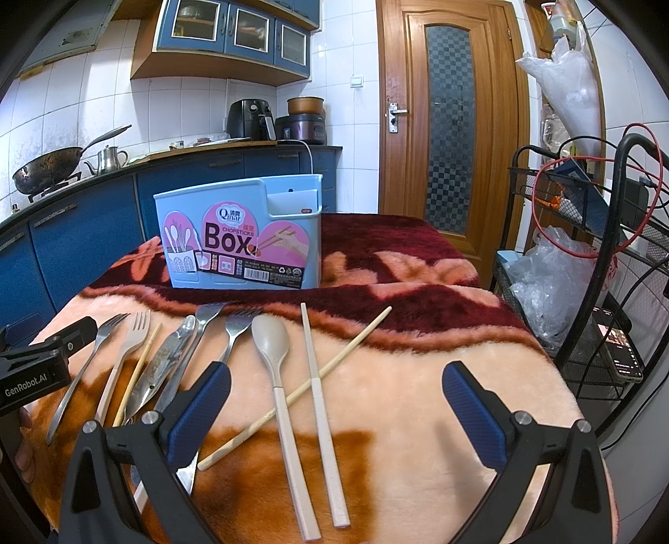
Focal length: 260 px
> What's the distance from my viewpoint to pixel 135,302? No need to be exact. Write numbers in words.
twenty-three centimetres
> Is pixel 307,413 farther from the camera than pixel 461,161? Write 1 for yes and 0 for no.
0
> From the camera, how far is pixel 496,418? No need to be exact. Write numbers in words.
six centimetres
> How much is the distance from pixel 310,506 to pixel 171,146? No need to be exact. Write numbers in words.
one hundred thirty centimetres
